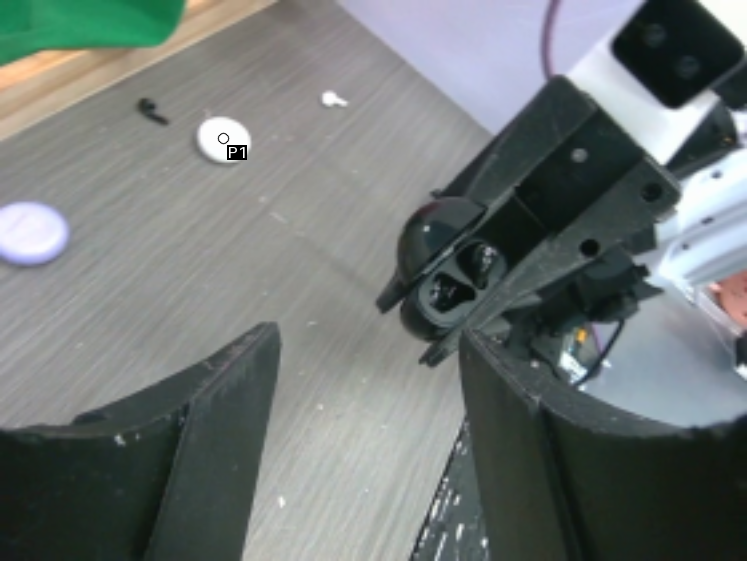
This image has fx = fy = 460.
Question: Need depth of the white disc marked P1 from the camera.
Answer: ~449 millimeters

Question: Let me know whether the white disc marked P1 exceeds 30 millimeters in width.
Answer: yes

